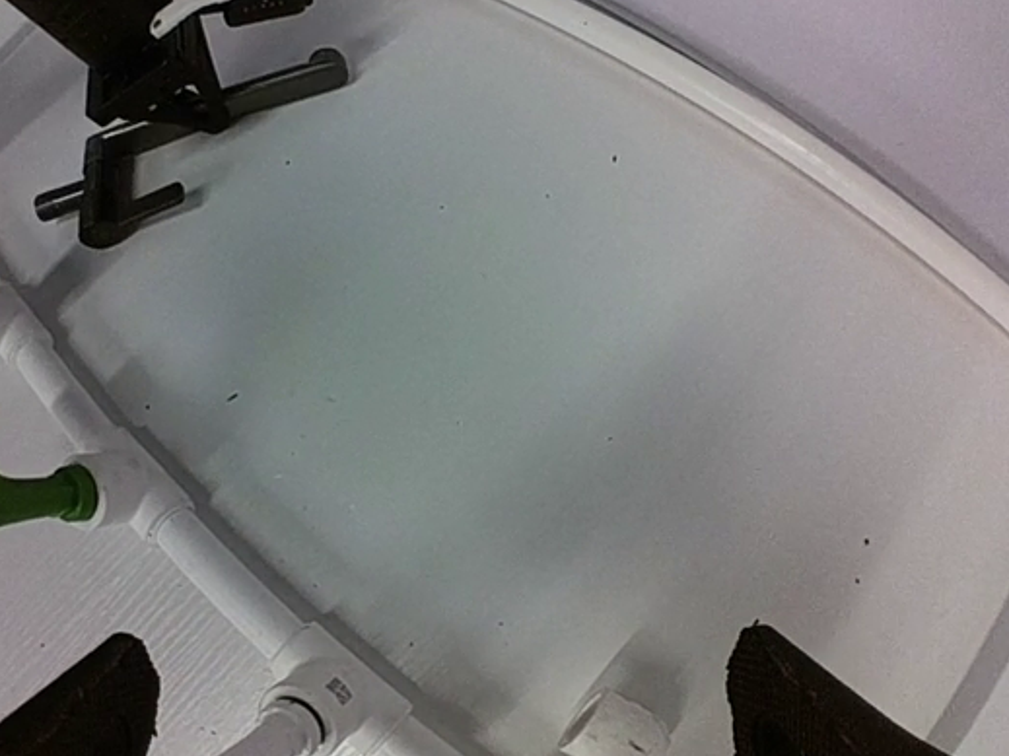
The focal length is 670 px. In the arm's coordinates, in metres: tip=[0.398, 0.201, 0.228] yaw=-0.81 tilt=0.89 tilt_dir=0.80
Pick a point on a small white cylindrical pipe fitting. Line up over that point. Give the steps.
Small white cylindrical pipe fitting: at (617, 733)
Where the gripper would land: (469, 637)
Offset right in the picture ≈ 0.060 m
Offset up in the picture ≈ -0.043 m
Picture right, in the arm's axes = (cos(yaw), sin(yaw)) = (cos(-0.81), sin(-0.81)) = (0.689, -0.724)
Picture up, in the arm's axes = (-sin(yaw), cos(yaw)) = (0.724, 0.689)
Move = offset right * picture right + offset up * picture up = 0.060 * (0.689, -0.724) + (-0.043) * (0.724, 0.689) = (0.010, -0.073) m
Target = tip + move = (0.398, 0.201) + (0.010, -0.073) = (0.408, 0.128) m
Distance to move = sqrt(0.010^2 + (-0.073)^2) = 0.074 m
Lined up to begin with (within 0.02 m)? 0.074 >= 0.02, so no
